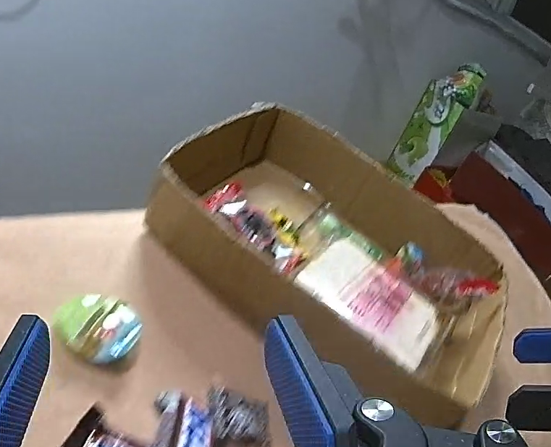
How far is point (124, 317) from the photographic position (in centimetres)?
23.6

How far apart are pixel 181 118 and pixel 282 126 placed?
1.261 feet

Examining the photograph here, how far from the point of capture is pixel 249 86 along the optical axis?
750 millimetres

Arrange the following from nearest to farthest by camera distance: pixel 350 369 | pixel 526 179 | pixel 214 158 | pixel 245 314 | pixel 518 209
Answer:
pixel 350 369
pixel 245 314
pixel 214 158
pixel 518 209
pixel 526 179

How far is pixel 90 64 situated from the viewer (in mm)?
595

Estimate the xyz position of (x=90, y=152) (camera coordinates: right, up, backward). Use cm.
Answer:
(-31.1, 12.1, -70.4)

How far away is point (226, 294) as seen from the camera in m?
0.292

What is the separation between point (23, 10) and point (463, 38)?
2.863 feet

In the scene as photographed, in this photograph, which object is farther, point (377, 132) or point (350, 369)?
point (377, 132)

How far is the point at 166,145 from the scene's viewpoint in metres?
0.762

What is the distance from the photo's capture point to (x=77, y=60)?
58.0 centimetres

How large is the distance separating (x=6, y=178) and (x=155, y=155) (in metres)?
0.270

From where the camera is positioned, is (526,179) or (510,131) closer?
(526,179)

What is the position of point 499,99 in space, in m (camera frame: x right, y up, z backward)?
(0.643, 0.324, -1.101)

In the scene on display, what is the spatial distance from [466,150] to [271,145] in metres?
0.727

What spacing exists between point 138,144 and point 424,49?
61.8cm

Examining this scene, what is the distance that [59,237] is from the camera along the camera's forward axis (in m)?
0.277

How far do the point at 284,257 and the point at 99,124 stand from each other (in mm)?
500

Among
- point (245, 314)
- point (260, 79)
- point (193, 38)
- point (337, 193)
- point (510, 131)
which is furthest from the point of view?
point (510, 131)

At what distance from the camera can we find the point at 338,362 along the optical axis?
262 millimetres

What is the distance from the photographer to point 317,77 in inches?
31.45

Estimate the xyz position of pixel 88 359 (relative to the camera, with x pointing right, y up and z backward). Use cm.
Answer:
(-10.2, -7.8, -22.8)

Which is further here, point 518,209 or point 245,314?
point 518,209
